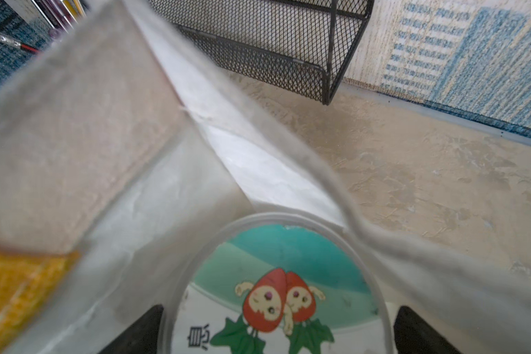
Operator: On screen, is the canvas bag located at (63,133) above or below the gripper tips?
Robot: The canvas bag located at (63,133) appears above the gripper tips in the image.
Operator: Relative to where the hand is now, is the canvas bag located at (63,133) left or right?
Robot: Left, I think.
